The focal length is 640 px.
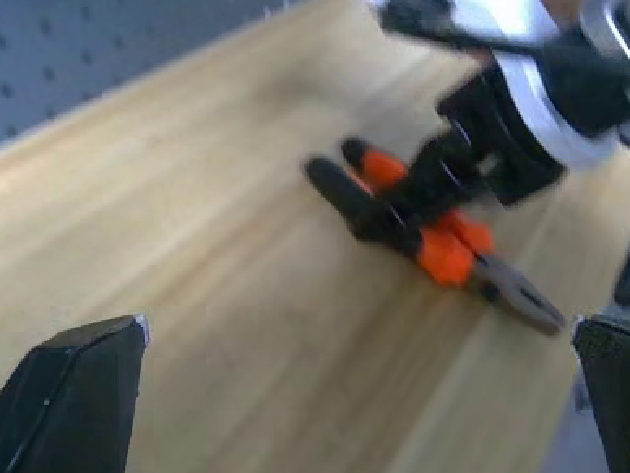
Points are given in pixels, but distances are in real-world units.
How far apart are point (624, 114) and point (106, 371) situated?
0.723 ft

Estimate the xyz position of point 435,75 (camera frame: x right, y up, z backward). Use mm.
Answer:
(88, 116, -474)

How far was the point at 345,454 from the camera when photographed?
0.25 metres

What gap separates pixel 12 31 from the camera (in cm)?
27.7

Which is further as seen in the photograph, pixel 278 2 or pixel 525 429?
pixel 278 2

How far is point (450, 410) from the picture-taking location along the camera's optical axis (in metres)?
0.28

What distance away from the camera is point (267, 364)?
0.27 m

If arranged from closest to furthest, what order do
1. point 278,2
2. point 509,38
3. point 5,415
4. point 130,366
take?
point 5,415 < point 130,366 < point 509,38 < point 278,2

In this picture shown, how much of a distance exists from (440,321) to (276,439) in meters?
0.11

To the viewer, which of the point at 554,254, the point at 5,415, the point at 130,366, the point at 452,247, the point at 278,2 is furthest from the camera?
the point at 278,2

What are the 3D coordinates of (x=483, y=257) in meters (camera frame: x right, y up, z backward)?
(0.087, -0.011, -0.332)

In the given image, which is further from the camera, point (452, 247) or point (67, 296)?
point (452, 247)

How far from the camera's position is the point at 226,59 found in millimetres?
412

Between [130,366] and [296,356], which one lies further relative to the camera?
[296,356]

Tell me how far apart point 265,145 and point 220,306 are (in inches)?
4.73

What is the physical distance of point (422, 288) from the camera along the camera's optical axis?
32.1 cm

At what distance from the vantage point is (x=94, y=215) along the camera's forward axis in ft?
0.97

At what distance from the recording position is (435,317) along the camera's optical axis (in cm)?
30.9

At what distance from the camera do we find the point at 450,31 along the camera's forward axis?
0.797ft

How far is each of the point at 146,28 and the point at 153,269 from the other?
0.14 metres

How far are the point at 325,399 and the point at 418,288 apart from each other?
0.281 feet

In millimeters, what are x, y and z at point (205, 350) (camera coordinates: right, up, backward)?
(-45, -47, -262)
